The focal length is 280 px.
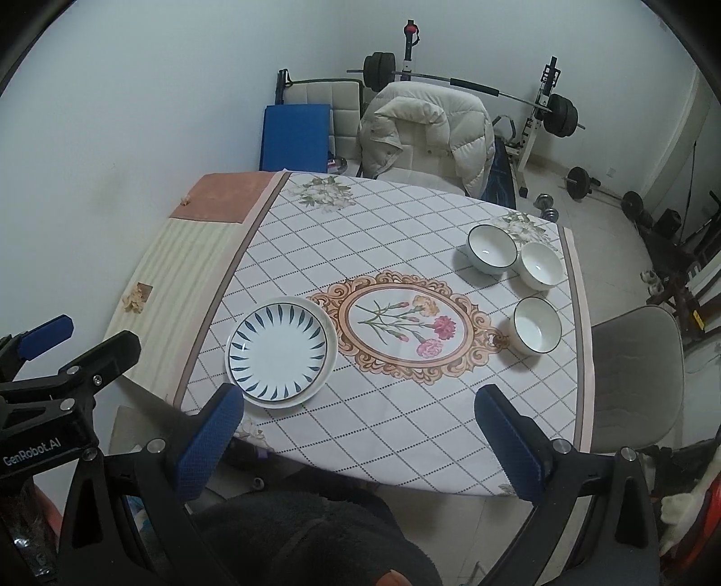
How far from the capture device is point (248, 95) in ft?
2.66

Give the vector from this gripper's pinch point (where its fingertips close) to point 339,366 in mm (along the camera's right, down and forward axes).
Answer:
(-33, 68, 351)

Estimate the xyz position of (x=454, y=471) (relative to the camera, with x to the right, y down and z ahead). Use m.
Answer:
(0.162, 0.275, 0.386)

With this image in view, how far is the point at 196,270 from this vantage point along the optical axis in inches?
23.45

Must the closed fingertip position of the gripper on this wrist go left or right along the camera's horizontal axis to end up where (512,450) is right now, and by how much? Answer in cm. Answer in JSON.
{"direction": "right", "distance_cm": 5.5}

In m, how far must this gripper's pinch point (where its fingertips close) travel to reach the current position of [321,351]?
0.33

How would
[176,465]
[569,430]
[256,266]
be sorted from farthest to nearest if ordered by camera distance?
[256,266]
[569,430]
[176,465]

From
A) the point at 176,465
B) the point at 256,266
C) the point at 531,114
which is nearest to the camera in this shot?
the point at 176,465

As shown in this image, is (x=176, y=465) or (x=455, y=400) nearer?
(x=176, y=465)

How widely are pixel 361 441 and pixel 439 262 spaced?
38.7cm

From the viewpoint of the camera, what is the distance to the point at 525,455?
0.233 feet

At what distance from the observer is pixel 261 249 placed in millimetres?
607

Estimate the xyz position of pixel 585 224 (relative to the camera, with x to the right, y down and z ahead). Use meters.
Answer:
(1.770, -0.638, 1.552)

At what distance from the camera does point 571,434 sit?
38.4 centimetres

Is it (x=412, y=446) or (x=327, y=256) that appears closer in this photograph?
(x=412, y=446)

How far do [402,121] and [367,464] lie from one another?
117.3cm

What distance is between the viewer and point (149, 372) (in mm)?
481

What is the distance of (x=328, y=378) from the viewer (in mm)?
471

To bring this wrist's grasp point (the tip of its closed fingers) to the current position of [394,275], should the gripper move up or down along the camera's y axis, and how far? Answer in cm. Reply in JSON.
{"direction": "up", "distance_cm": 9.9}

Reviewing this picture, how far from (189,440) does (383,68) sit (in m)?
1.99

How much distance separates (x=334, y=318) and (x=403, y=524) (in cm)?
95.5

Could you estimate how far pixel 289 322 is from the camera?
0.49 meters

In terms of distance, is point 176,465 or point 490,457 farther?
point 490,457

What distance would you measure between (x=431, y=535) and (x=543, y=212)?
1.98 m

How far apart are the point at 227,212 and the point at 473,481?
0.84 metres

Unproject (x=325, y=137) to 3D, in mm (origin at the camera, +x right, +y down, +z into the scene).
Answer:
(-137, -725, 1027)

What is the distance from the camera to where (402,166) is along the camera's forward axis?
113.9cm
